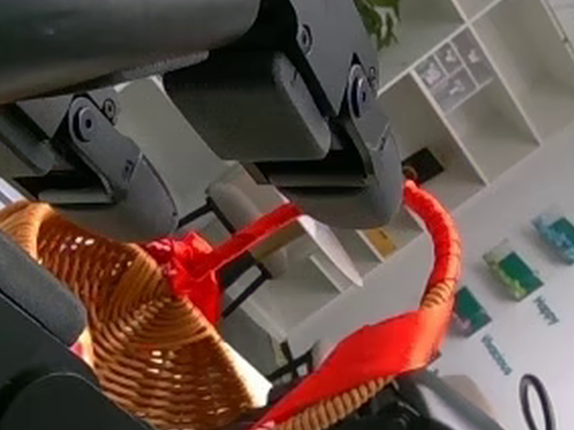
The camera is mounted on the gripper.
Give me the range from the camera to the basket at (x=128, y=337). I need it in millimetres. Roughly 408 mm from the viewpoint.
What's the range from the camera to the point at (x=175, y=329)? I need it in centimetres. Roughly 41.4 cm from the viewpoint.
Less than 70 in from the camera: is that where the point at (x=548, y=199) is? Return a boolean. false
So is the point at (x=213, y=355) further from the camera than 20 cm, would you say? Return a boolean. true
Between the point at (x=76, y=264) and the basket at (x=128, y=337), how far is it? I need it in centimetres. It's about 4.8 cm.
